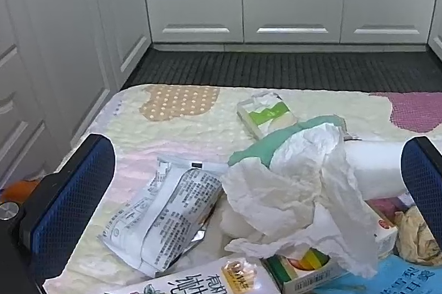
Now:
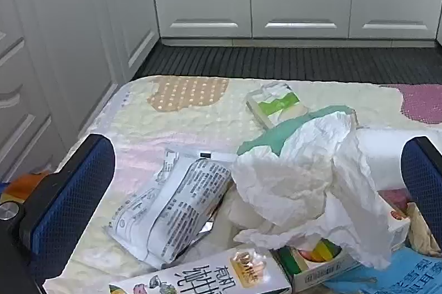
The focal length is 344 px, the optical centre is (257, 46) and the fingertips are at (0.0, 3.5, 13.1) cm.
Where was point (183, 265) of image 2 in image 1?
[176, 274]
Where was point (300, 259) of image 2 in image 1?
[289, 267]
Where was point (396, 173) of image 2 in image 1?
[389, 179]
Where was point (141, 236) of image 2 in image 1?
[134, 245]
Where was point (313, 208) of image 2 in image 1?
[302, 218]
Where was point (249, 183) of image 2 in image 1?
[240, 194]
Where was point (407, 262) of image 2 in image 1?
[394, 270]
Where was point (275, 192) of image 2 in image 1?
[265, 202]
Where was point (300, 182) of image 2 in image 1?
[290, 193]
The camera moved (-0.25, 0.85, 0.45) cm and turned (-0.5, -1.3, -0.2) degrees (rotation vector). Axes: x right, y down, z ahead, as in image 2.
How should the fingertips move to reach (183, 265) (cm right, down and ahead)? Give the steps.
Match in image 1: (176, 274)
Lens distortion: too large to triangulate
Depth ≈ 19.9 cm
Right of the camera ≈ -5.2 cm
Down from the camera ≈ 15.2 cm
Offset = (right, down, depth) − fingertips = (-5.2, 15.2, 19.9) − (0.0, 3.5, 13.1) = (-5.2, 11.7, 6.8) cm
Is that point where the fingertips would close? no
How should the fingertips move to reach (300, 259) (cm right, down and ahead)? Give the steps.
Match in image 1: (289, 267)
Lens distortion: too large to triangulate
Depth ≈ 20.9 cm
Right of the camera ≈ 3.0 cm
Down from the camera ≈ 15.1 cm
Offset = (right, down, depth) − fingertips = (3.0, 15.1, 20.9) − (0.0, 3.5, 13.1) = (3.0, 11.6, 7.8) cm
Is that point where the fingertips would close? no
